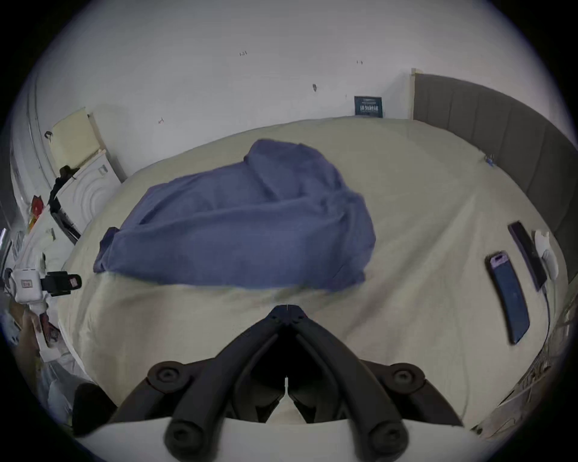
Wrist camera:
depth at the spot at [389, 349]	4.7 inches
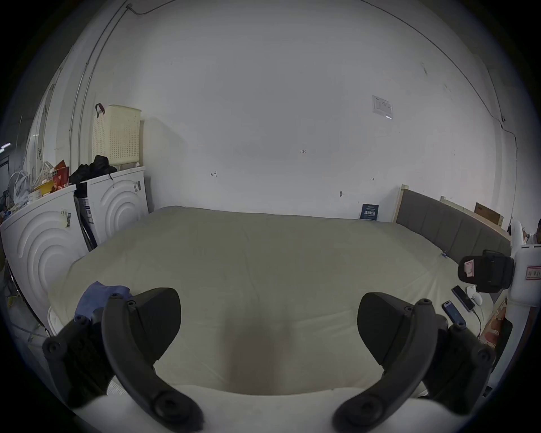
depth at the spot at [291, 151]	42.1 inches
